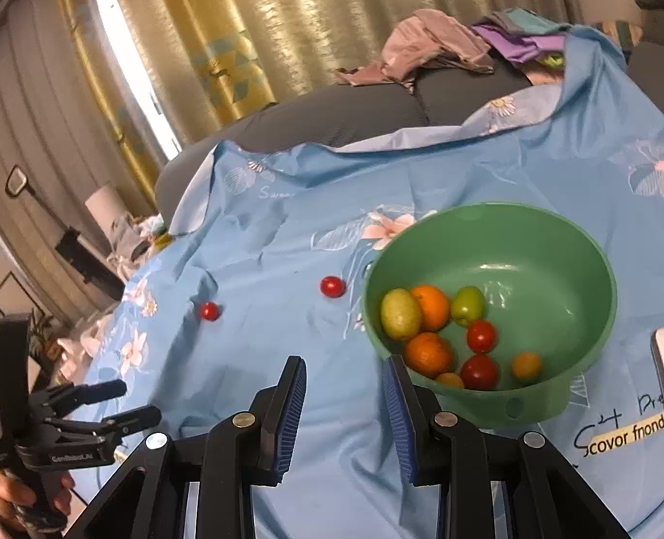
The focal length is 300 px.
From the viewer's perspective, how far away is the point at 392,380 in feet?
0.33

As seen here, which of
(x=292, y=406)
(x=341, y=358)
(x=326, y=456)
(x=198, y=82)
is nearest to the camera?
(x=292, y=406)

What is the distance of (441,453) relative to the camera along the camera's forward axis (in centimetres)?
6.5

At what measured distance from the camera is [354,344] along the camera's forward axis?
266 mm

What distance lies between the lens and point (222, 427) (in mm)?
69

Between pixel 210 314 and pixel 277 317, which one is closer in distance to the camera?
pixel 277 317

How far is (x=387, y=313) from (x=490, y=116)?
0.50 meters

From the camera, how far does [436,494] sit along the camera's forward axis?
0.15 metres

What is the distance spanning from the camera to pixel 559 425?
147 mm

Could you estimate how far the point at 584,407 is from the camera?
140 millimetres

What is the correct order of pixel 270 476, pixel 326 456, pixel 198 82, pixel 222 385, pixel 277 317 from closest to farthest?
pixel 270 476 < pixel 326 456 < pixel 222 385 < pixel 277 317 < pixel 198 82

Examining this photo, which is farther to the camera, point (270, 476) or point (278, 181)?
point (278, 181)

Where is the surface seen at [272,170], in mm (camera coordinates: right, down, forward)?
(-137, -227, 650)

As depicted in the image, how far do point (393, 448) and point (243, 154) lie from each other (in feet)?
2.16

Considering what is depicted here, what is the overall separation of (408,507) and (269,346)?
0.768 ft

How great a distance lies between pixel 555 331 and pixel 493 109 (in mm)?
482

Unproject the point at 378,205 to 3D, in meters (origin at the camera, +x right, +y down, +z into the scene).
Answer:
(0.076, -0.106, 0.478)

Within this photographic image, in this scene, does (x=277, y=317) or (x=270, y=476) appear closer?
(x=270, y=476)

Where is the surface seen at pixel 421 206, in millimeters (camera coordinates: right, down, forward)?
(133, -96, 426)

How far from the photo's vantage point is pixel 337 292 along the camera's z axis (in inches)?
13.65

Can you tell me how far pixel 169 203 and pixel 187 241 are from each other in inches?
9.22

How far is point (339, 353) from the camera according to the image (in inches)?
11.04

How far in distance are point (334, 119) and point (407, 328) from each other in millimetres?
548
